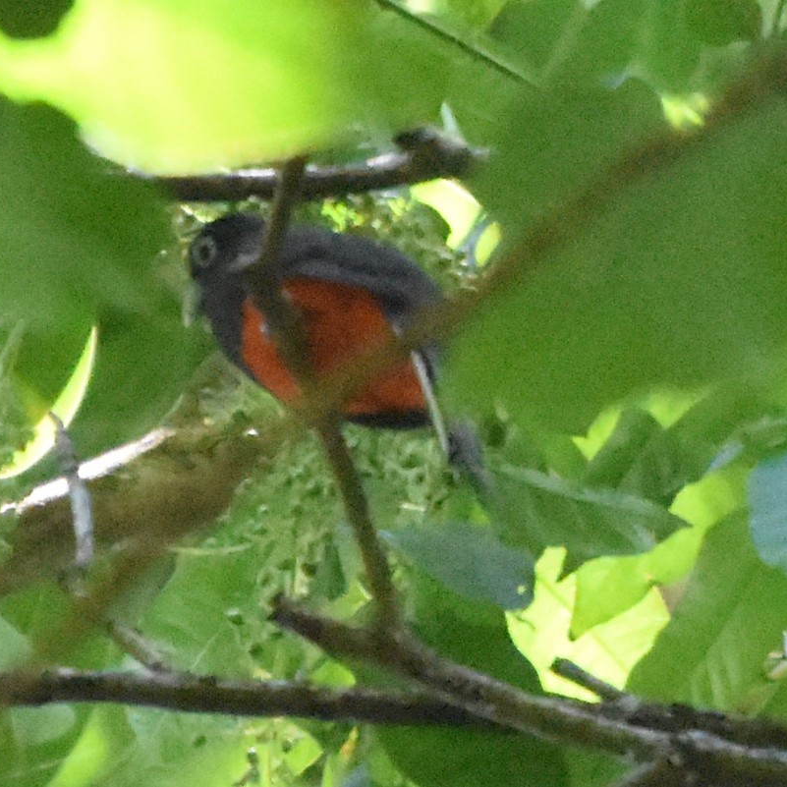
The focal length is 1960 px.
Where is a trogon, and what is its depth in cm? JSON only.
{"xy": [330, 317], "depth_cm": 123.3}
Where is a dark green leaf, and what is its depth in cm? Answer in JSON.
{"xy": [578, 516], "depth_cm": 89.5}
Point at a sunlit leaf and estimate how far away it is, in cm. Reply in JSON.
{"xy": [720, 625], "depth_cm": 91.2}
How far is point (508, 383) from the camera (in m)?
0.462
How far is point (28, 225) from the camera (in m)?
0.486
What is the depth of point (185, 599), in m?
1.009
